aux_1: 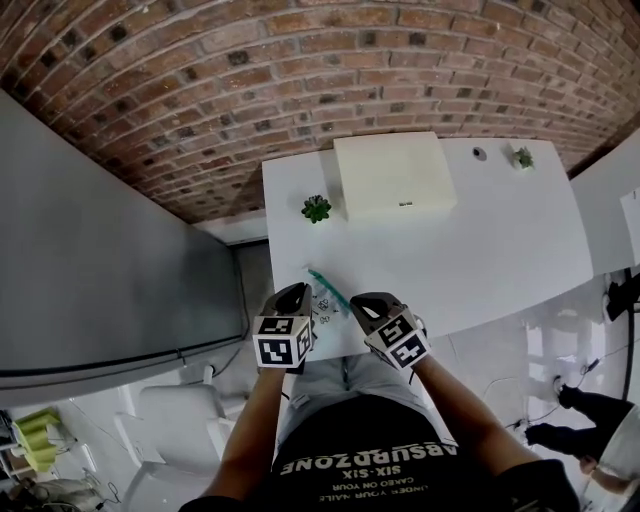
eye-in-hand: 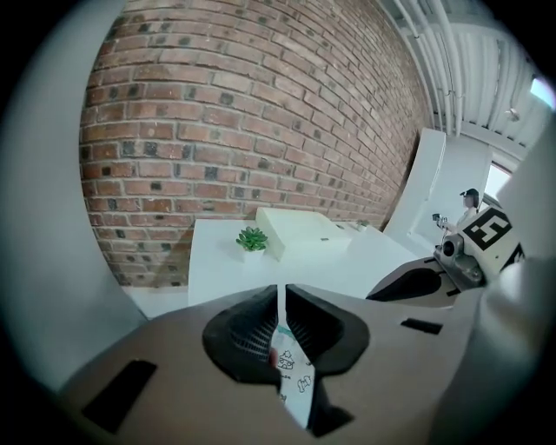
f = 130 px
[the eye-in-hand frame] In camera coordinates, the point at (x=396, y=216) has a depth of 45.4 inches.
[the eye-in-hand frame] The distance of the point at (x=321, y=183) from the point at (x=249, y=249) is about 19.4 inches.
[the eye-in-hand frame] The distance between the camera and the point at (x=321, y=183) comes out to 24.5 inches.
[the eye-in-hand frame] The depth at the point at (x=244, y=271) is 11.8 inches.
